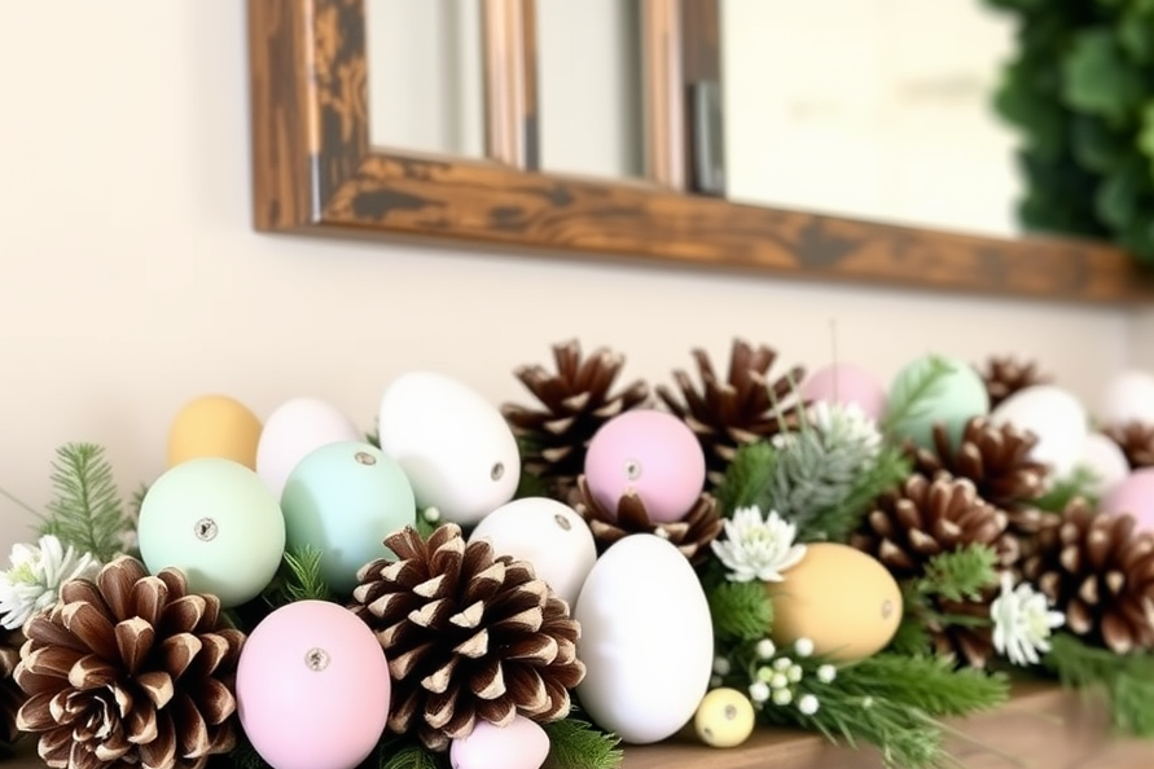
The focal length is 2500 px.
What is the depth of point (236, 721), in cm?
73.9
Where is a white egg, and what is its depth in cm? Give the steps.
Pixel: (644, 640)
Edges: (643, 532), (644, 742)
Size in pixels = √((644 − 643)² + (742 − 532)²) = 210 px
Actual size ≈ 6.6 cm
Depth = focal length × actual size ÷ size in pixels = 2500 × 6.6 ÷ 210 = 78.6 cm
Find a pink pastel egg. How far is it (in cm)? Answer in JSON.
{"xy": [312, 690], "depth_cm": 70.4}
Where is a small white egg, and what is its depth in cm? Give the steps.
Pixel: (450, 445)
Edges: (395, 379), (497, 505)
Size in pixels = √((497 − 395)² + (505 − 379)²) = 162 px
Actual size ≈ 5.3 cm
Depth = focal length × actual size ÷ size in pixels = 2500 × 5.3 ÷ 162 = 81.8 cm
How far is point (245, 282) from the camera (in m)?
0.970
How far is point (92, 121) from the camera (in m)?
0.920
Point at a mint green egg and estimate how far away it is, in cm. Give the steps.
Pixel: (346, 508)
Edges: (330, 588), (363, 440)
Size in pixels = √((363 − 330)² + (588 − 440)²) = 152 px
Actual size ≈ 4.7 cm
Depth = focal length × actual size ÷ size in pixels = 2500 × 4.7 ÷ 152 = 77.3 cm
